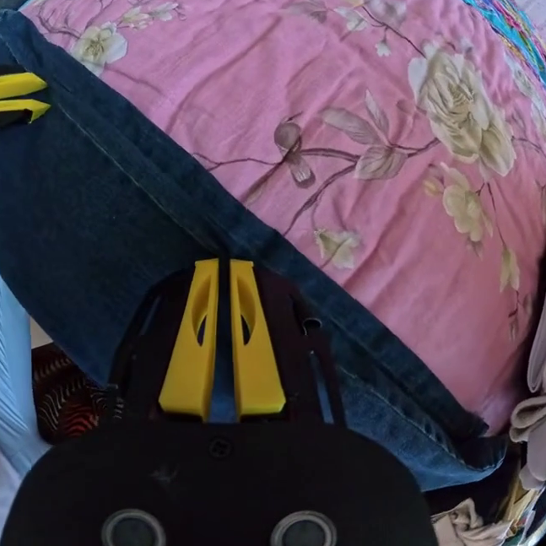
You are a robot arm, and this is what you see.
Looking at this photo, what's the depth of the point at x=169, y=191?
Around 16.8 cm.
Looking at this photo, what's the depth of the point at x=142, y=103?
Around 16.0 cm.
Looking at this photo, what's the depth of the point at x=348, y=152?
Around 18.6 cm.
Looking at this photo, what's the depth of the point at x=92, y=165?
Around 15.4 cm.
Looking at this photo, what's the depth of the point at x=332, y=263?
Around 19.3 cm.
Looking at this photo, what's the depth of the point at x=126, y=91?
Around 15.5 cm.
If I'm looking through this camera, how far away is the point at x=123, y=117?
Somewhere near 15.7 cm.
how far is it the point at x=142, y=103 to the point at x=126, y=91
Around 2.7 cm.
